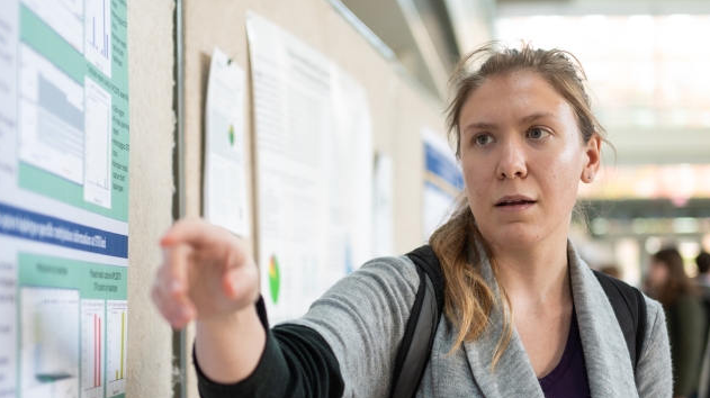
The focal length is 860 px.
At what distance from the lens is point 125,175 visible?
123 cm

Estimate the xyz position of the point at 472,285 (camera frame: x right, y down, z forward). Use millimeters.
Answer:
(188, 138, 1371)

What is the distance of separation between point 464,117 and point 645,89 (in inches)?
612

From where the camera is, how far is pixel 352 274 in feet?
4.01

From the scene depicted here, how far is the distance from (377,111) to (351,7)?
2.78m

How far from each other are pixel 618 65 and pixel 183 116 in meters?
15.6

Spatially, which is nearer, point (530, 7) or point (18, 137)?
point (18, 137)

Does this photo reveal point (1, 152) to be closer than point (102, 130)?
Yes

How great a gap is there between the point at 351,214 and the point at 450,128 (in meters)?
0.95

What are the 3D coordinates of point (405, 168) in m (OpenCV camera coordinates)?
(0.22, -0.13, 3.72)

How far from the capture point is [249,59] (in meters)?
1.89

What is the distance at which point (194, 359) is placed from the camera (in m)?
0.88

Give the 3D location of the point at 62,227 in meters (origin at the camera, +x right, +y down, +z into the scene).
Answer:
(-0.34, 0.03, 0.99)

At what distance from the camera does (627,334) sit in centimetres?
152

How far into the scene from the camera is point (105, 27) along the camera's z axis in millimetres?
1142

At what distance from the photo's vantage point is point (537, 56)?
5.12 feet

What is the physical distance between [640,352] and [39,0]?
1159mm

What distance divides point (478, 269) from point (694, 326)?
441cm

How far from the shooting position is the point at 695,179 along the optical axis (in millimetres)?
17007

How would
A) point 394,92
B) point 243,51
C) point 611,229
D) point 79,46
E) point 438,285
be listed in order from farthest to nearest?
point 611,229
point 394,92
point 243,51
point 438,285
point 79,46

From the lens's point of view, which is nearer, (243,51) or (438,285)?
(438,285)

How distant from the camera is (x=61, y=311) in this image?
0.98m

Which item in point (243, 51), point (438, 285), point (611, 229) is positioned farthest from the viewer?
point (611, 229)
